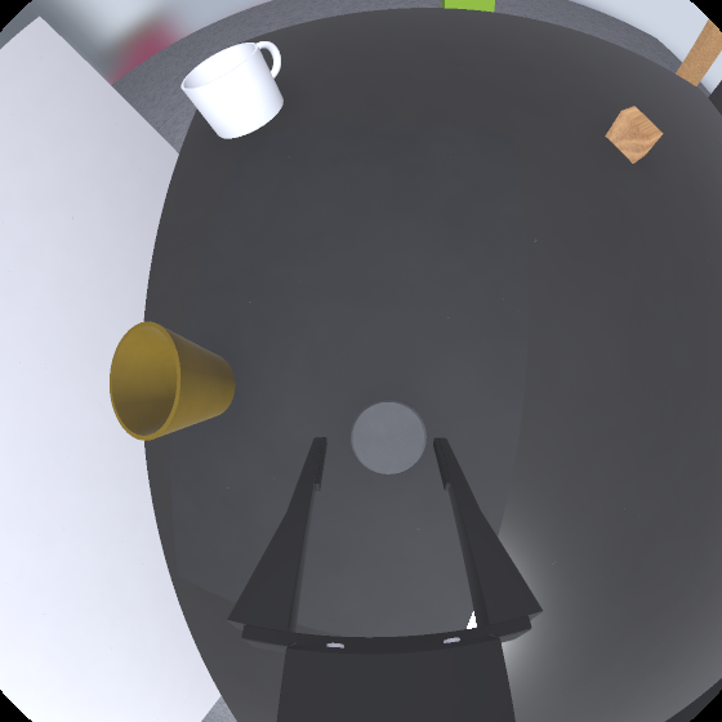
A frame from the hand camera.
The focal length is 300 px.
| dist the mug at pixel (237, 89) to the cylinder at pixel (388, 436) (centimetres) | 34.2 |
| camera depth of the cup at pixel (155, 382) (centimetres) | 19.5 |
| Distance (the cup at pixel (155, 382), the cube at pixel (620, 139)) (centimetres) | 51.4 |
| the mug at pixel (237, 89) depth (from camera) (centimetres) | 19.6 |
| depth of point (65, 482) (centimetres) | 29.1 |
| camera range to point (128, 506) (centimetres) | 41.7 |
| point (299, 588) / point (128, 506) distance (centimetres) | 57.0 |
